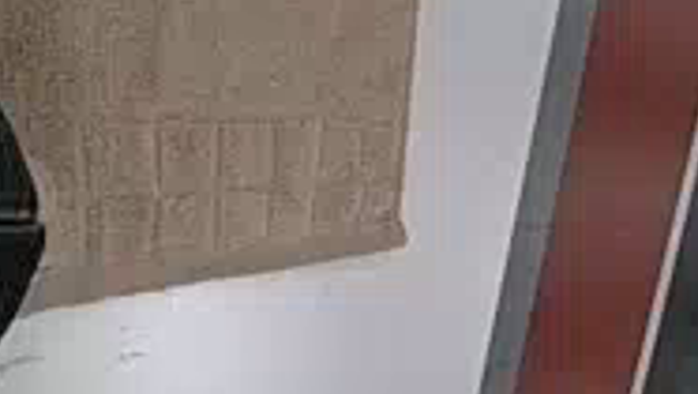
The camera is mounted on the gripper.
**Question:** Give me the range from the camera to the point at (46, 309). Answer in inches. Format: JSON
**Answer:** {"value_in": 11.7}

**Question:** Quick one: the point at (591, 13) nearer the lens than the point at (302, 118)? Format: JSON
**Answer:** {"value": false}

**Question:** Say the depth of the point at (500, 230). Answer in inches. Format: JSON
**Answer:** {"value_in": 20.1}

